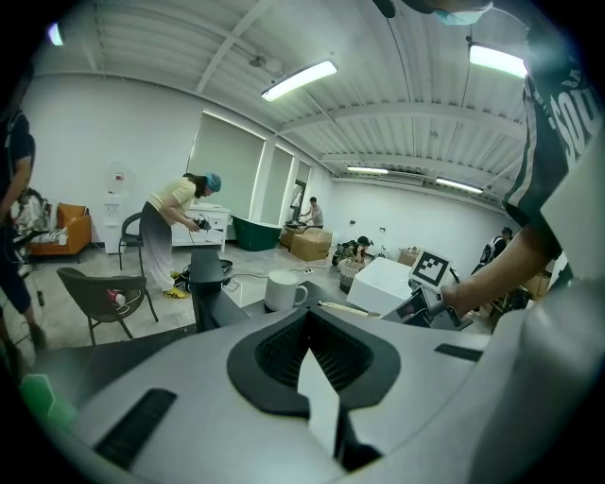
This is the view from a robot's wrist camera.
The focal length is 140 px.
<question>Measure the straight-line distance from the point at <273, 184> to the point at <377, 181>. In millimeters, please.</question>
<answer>3226 millimeters</answer>
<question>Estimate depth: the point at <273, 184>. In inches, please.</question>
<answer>141.5 inches</answer>
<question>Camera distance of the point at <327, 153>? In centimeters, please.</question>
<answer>395.3 centimeters</answer>
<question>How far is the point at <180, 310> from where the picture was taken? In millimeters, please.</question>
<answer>966 millimeters</answer>
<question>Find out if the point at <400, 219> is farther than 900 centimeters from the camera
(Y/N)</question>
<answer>N</answer>
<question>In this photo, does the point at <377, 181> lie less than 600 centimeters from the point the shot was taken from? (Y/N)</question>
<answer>Y</answer>
